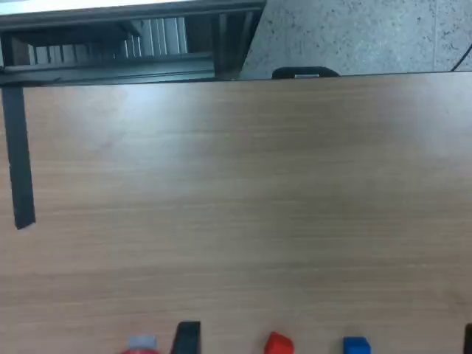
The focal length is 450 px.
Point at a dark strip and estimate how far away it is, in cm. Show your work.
Position in the image: (19, 158)
Edge pixels: (12, 86), (25, 226)
Apparent span = sqrt((25 - 12)^2 + (226 - 86)^2) = 141 px
Real span: about 15.6 cm
Distance from the camera = focal length * real span / apparent span = 450 * 15.6 / 141 = 49.8 cm
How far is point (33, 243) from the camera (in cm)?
51.8
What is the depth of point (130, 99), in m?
0.504
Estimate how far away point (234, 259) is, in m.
0.528
